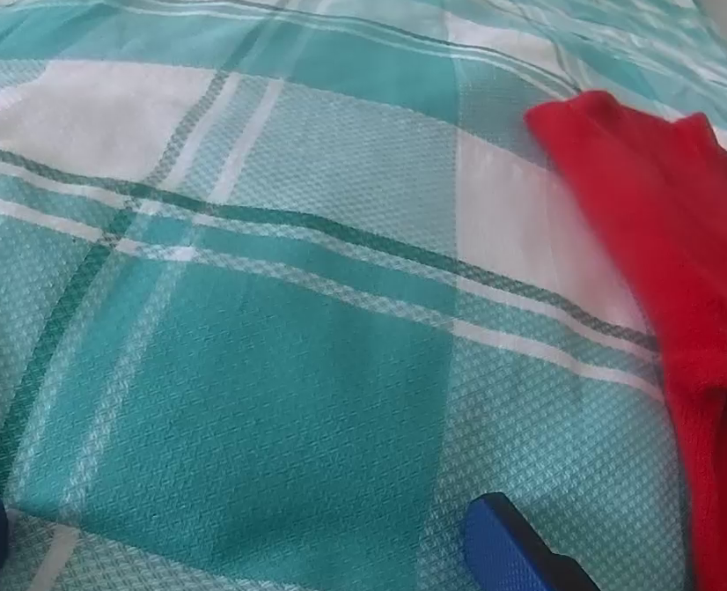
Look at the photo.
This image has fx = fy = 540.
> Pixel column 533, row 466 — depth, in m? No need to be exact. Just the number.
0.11
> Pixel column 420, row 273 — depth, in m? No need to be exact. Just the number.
0.15
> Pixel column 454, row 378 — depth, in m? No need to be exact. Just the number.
0.13
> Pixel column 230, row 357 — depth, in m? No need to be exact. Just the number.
0.11
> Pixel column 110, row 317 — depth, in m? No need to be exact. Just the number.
0.11
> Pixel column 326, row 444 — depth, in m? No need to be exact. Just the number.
0.11
